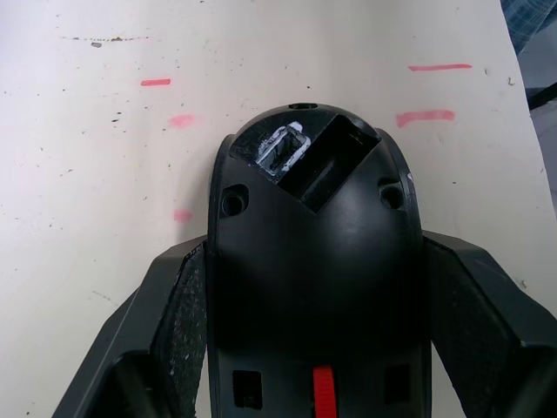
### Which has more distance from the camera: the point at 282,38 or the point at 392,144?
point at 282,38

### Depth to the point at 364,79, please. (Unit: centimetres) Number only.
12.4

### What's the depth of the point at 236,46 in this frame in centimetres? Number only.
12.9

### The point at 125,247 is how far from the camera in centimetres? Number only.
11.1

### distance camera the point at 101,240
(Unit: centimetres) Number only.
11.2

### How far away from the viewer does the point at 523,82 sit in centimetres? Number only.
12.1

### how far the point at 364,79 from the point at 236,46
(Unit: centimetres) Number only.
4.9

